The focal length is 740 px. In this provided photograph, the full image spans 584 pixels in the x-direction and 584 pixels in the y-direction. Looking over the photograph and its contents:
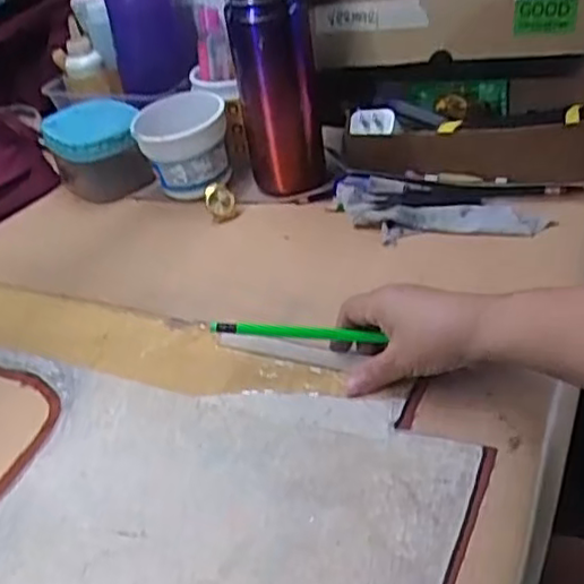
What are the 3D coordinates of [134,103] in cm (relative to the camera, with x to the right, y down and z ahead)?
(-17.0, -20.2, 79.8)

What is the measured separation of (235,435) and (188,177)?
32.4 centimetres

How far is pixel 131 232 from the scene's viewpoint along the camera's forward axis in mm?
729

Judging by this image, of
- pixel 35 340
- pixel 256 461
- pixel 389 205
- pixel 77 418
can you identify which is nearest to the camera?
pixel 256 461

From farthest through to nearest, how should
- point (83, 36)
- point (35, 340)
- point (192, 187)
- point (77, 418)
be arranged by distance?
1. point (83, 36)
2. point (192, 187)
3. point (35, 340)
4. point (77, 418)

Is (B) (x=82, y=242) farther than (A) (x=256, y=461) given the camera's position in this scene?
Yes

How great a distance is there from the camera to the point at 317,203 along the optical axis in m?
0.70

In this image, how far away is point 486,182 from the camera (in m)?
0.68

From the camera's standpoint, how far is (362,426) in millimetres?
470

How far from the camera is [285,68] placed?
0.67 metres

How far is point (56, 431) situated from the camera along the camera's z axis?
49.7 cm

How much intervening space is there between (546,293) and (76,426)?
1.027ft

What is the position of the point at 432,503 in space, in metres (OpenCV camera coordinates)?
(0.078, 0.117, 0.412)

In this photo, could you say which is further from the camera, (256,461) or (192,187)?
(192,187)

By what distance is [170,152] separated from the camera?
70.0cm

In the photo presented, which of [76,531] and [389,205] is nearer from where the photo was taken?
[76,531]

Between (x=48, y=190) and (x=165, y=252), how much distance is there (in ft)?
0.60

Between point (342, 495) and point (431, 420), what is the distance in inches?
3.06

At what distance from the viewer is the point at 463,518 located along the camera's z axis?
1.316ft

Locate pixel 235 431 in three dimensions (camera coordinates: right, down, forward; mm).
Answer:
(-37, 91, 481)

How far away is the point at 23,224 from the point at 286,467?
0.44 m

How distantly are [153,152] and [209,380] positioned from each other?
273 millimetres

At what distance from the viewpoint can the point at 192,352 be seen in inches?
21.72
